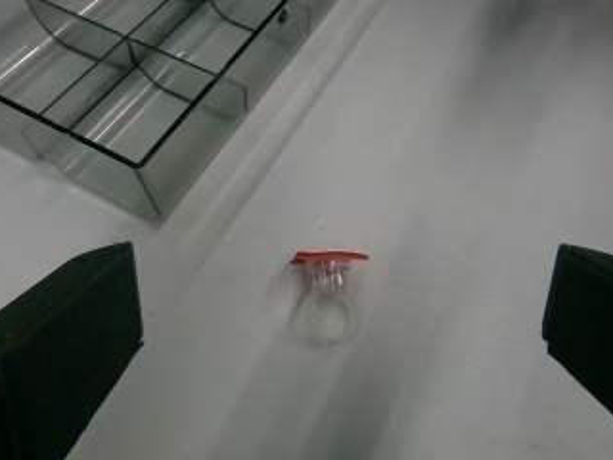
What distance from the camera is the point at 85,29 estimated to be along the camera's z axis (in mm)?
196

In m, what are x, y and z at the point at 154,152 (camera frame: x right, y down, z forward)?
(-0.049, -0.025, 0.133)

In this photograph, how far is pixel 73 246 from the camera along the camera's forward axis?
16.5 centimetres

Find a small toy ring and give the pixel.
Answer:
[326, 292]

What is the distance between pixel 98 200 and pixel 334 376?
12.0 cm

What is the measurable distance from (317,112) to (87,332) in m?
0.16

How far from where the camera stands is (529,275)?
17.1 centimetres

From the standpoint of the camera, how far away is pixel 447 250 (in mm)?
174

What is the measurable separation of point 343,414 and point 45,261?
128 mm

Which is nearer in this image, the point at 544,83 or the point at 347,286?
the point at 347,286

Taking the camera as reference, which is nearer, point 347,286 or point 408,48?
point 347,286

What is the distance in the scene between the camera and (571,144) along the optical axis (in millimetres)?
203

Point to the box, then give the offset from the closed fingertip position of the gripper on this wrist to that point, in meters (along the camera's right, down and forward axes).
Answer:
(104,81), offset (-0.107, -0.079, 0.086)

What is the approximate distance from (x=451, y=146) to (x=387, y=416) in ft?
0.41

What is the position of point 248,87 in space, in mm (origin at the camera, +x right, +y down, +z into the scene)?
(-25, -61, 178)

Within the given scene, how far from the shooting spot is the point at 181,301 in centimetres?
15.8

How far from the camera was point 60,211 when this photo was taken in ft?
0.56

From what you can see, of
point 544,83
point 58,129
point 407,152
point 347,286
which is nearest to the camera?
point 58,129

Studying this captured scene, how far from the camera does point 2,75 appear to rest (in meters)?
0.20
